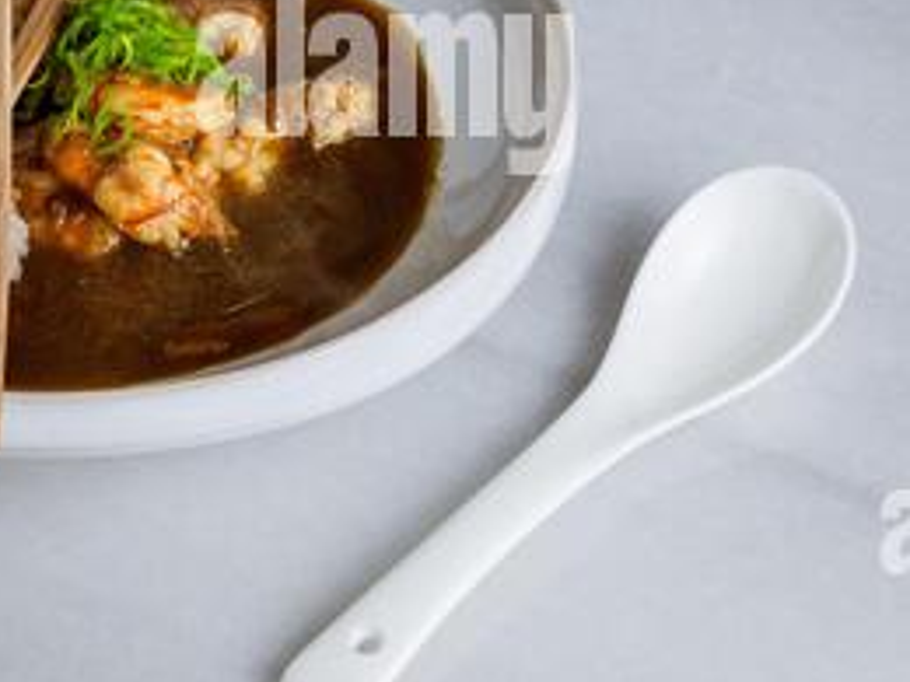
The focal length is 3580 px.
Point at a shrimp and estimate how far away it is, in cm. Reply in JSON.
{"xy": [141, 190], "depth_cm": 74.7}
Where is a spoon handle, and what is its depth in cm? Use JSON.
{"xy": [442, 575], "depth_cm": 69.6}
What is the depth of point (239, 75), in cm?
79.8
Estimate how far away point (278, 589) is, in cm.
70.7
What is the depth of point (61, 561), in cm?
71.1
